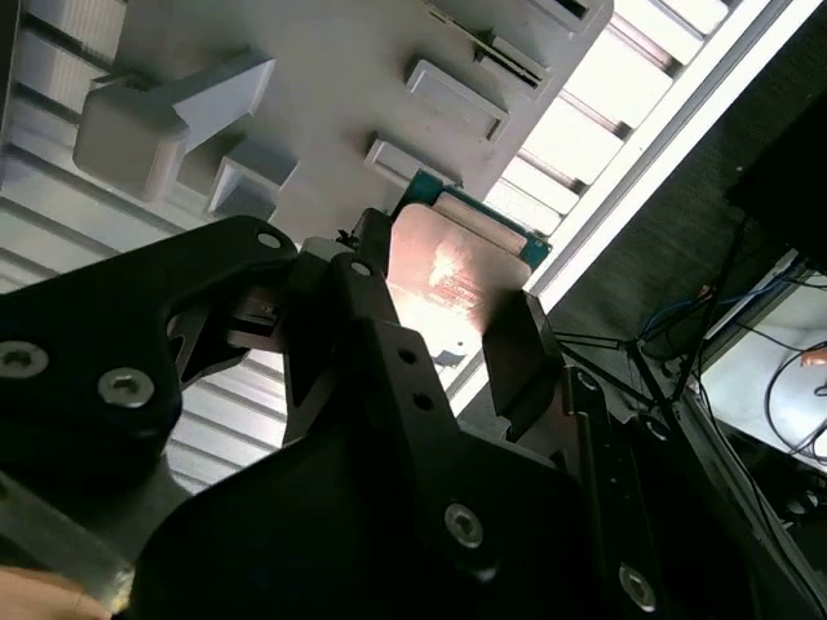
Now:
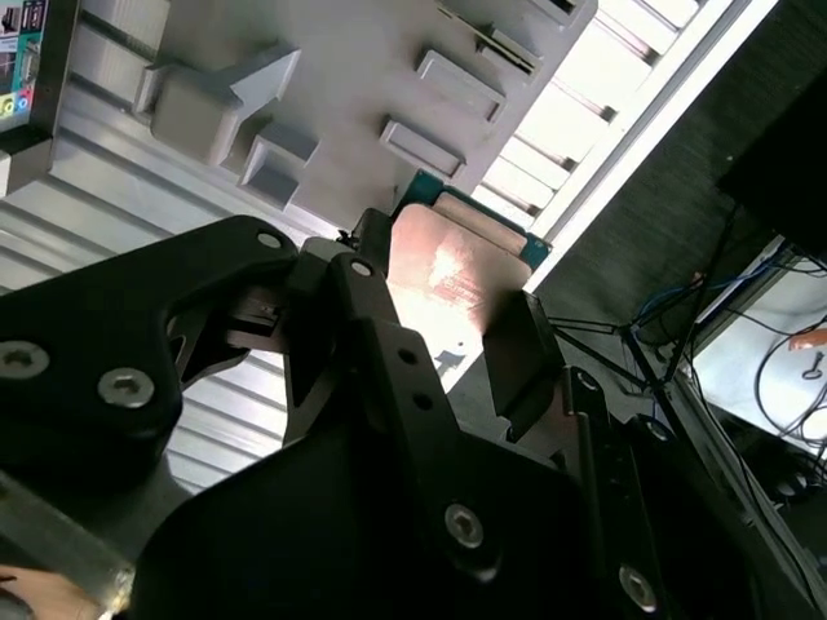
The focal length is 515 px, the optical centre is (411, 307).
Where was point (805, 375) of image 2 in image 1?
[817, 391]
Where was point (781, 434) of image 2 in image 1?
[791, 452]
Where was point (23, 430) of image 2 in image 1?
on the gripper
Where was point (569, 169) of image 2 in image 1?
[578, 192]
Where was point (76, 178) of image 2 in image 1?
[30, 201]
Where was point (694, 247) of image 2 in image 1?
[702, 259]
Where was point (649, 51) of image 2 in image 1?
[671, 61]
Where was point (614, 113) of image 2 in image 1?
[630, 130]
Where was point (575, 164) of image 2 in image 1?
[586, 187]
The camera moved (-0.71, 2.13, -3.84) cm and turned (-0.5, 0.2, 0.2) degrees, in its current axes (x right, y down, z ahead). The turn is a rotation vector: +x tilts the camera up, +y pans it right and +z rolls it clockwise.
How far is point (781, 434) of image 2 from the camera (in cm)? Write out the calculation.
Same point in image 1: (791, 452)
Lens distortion: small
With the camera's turn undone = (791, 452) rotated by (0.5, -0.2, -0.2) degrees = (788, 445)
Shift in y = 445 - 434 = 11 px
Pixels from centre = 445 - 307 = 138 px
Depth = (focal length × move down - pixels from centre × move ahead) / shift = (515 × 2.13 - 138 × (-3.84)) / 11 = (1096.95 - (-529.92)) / 11 = 1626.87 / 11 = 147.9 cm
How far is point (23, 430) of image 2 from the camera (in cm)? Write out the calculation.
Same point in image 1: it moves with the camera, so can't triangulate
Depth ≈ 5.5 cm
